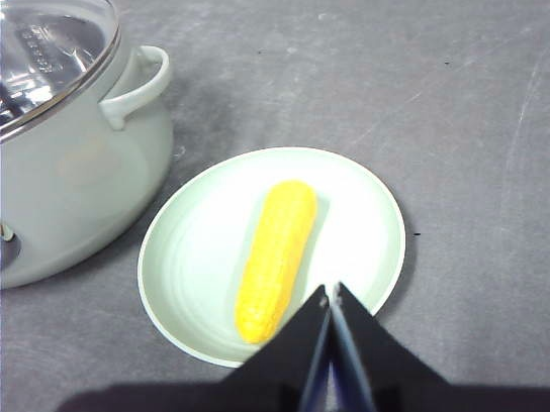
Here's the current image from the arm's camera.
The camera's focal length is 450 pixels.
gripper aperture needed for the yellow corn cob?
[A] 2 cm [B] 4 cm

B

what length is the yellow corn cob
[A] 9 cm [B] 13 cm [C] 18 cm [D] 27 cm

B

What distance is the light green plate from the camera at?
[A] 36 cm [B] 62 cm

A

